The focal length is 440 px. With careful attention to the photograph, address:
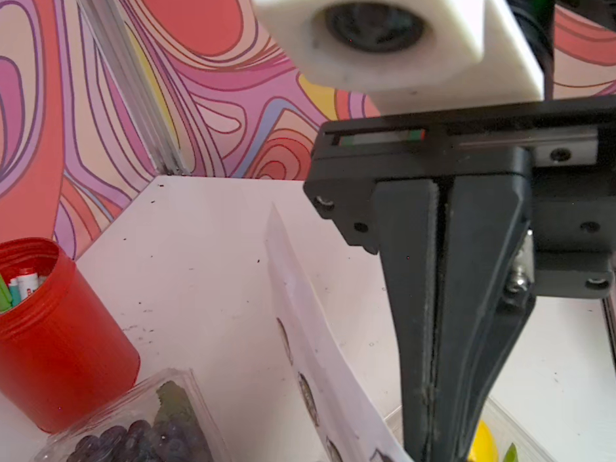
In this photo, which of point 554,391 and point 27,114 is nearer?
point 554,391

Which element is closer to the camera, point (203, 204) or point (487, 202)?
point (487, 202)

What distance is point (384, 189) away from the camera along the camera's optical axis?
13.7 cm

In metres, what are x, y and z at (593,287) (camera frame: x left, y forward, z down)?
(-0.103, 0.143, 0.019)

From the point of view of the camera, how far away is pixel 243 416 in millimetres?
455

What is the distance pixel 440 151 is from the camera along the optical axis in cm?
13.3

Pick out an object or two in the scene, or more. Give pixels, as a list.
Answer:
- white sticker sheet [338,398]

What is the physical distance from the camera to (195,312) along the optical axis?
57.9cm

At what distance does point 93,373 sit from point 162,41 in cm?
50.1

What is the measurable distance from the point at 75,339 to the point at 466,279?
1.410ft

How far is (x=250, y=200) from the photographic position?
0.74m

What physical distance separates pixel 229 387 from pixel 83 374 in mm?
134

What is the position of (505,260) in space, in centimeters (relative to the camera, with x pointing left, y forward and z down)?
(-5.5, 11.4, 0.8)

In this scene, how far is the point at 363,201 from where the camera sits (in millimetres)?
149

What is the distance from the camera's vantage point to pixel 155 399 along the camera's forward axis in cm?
42.4

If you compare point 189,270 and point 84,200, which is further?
point 84,200

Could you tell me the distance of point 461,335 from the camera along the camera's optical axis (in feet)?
0.37

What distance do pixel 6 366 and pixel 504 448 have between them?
426 mm
